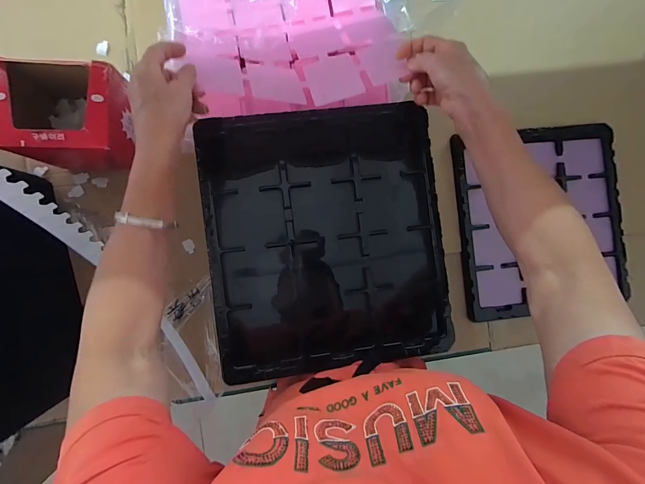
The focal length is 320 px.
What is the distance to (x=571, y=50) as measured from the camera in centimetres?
81.5

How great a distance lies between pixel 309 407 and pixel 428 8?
0.616 m

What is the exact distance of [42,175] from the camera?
22.50 inches

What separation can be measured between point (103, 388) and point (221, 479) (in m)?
0.137

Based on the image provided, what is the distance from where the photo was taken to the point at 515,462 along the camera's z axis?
20.7 centimetres

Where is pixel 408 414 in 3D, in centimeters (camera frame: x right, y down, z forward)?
(7.1, 14.3, 26.6)

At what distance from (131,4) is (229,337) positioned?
0.630 m

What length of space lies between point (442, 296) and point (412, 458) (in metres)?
0.275

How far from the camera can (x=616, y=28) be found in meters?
0.720

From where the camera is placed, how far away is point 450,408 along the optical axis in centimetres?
25.6

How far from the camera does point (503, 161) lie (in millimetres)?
358

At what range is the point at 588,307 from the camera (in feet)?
0.931

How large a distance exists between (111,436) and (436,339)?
395 mm

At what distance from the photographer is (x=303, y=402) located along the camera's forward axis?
312 millimetres

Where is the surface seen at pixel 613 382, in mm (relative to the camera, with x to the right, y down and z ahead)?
(206, 99, 227)

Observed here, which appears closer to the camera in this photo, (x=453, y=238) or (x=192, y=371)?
(x=192, y=371)

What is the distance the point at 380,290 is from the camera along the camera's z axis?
0.472 m

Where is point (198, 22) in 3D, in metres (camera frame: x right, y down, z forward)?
(-0.200, -0.353, 0.518)

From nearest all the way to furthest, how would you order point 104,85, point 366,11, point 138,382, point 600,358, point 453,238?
point 600,358 → point 138,382 → point 104,85 → point 366,11 → point 453,238

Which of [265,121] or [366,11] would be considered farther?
[366,11]

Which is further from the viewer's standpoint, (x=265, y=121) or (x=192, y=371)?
(x=192, y=371)

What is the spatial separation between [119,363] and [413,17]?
0.643m

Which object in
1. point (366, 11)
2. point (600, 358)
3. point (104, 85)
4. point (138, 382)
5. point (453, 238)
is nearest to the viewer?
point (600, 358)
